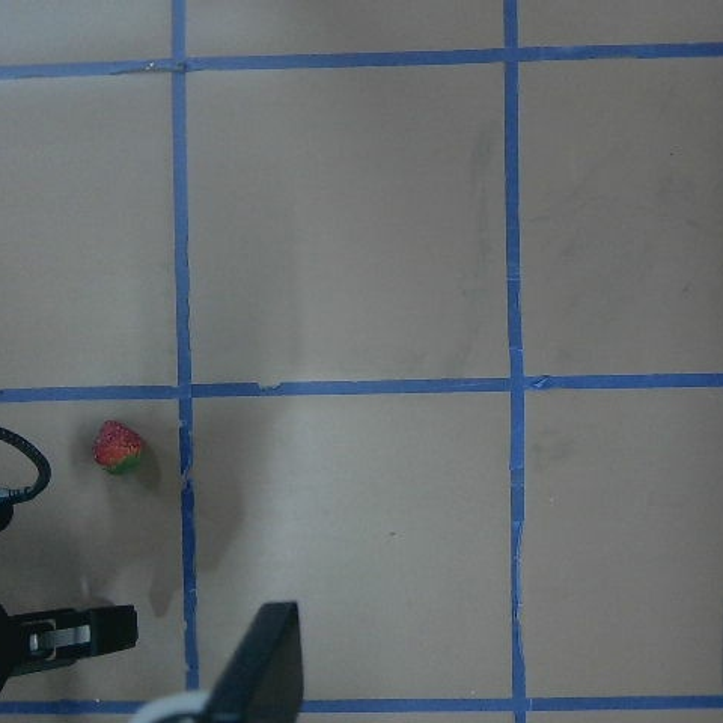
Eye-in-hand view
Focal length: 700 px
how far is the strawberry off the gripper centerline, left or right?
Left 0.251 m

